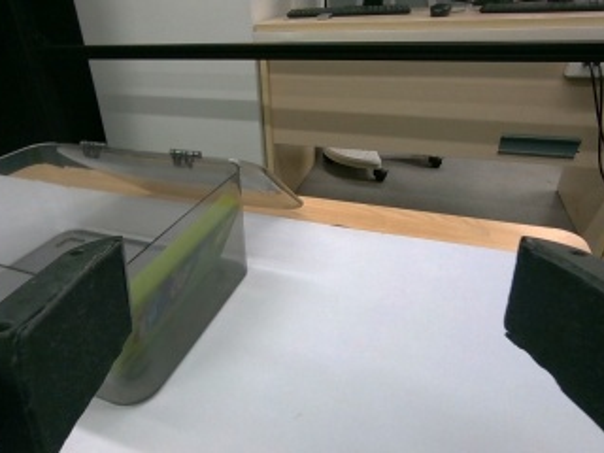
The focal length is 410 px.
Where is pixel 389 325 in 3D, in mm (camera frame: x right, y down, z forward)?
(64, 73, 306)

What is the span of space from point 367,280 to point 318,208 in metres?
0.176

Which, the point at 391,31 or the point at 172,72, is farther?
the point at 172,72

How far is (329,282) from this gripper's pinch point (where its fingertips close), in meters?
0.244

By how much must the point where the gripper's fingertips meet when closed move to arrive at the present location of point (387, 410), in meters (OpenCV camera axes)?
(0.047, 0.102, 0.131)

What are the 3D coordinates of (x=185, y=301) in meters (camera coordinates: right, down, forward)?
(-0.078, 0.050, 0.270)

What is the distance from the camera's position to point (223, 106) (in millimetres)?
1517

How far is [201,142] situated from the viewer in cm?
162.1

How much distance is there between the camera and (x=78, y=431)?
232 mm

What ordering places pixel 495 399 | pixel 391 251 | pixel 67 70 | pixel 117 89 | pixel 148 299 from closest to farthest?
pixel 148 299
pixel 495 399
pixel 391 251
pixel 67 70
pixel 117 89

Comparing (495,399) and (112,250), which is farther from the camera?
(495,399)

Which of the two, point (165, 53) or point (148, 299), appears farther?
point (165, 53)

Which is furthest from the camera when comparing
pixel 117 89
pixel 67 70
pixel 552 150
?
pixel 117 89

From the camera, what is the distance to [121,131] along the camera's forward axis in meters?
1.702

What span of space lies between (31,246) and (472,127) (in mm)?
1282

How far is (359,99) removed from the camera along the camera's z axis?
138.8 centimetres

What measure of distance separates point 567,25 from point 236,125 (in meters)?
1.045

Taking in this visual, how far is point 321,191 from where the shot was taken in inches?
75.54

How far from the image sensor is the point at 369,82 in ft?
4.423

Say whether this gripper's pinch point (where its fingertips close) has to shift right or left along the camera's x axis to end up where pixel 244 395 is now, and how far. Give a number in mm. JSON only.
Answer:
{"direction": "left", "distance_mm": 39}

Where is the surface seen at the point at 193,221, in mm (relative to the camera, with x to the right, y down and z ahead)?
(-71, -3, 263)

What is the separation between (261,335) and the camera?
0.299 m

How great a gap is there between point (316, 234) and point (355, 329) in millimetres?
135

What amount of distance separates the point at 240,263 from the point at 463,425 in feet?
0.652

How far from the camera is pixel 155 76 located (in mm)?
1535

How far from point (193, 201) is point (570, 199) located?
5.749 feet

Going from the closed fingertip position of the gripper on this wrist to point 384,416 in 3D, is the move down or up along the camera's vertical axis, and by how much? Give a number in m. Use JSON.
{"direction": "down", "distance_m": 0.104}
